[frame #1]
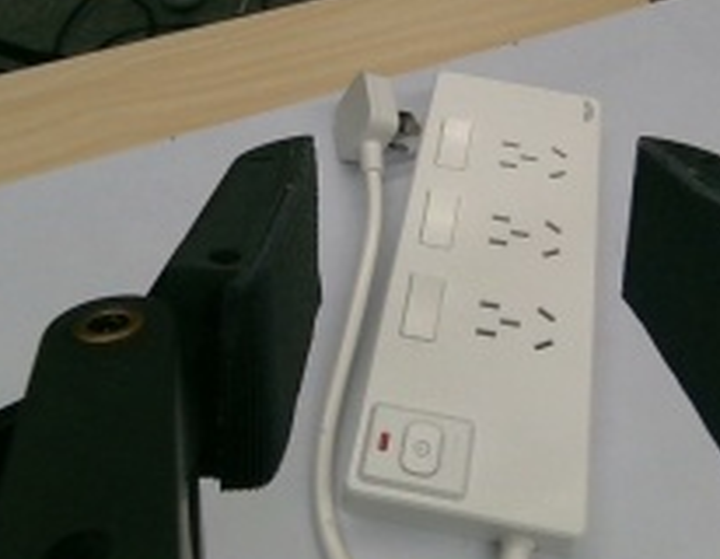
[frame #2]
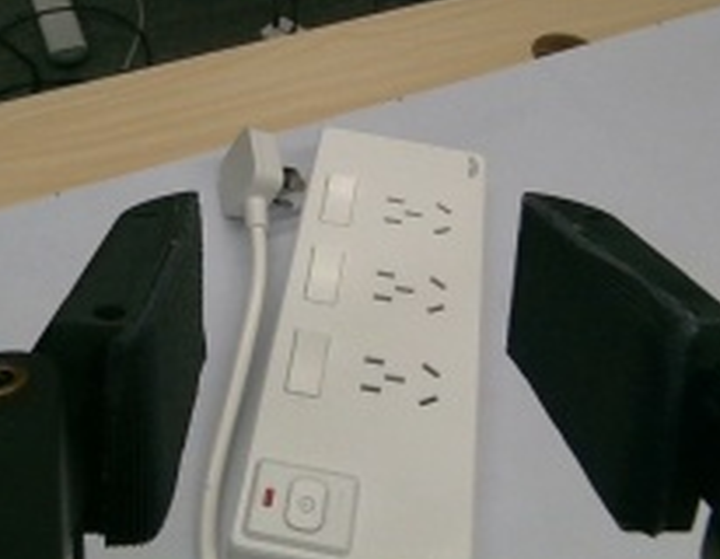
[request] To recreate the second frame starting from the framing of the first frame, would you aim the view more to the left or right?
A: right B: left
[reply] A: right
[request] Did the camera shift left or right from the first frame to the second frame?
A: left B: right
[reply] B: right
